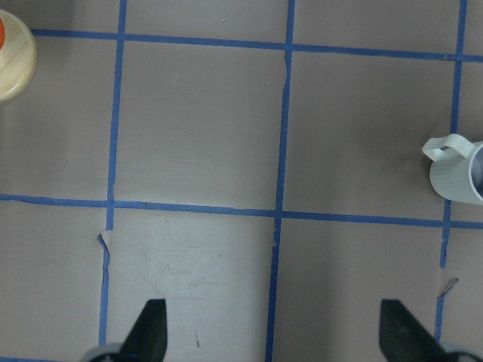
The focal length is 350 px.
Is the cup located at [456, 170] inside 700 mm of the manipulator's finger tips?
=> Yep
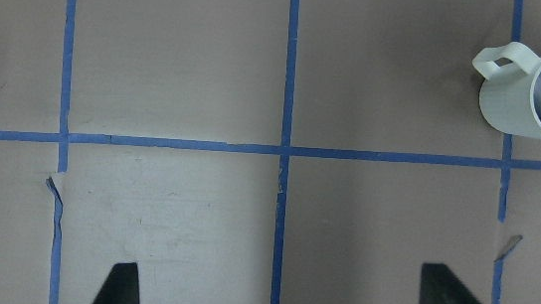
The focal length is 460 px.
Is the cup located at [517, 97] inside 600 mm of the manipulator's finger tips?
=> Yep
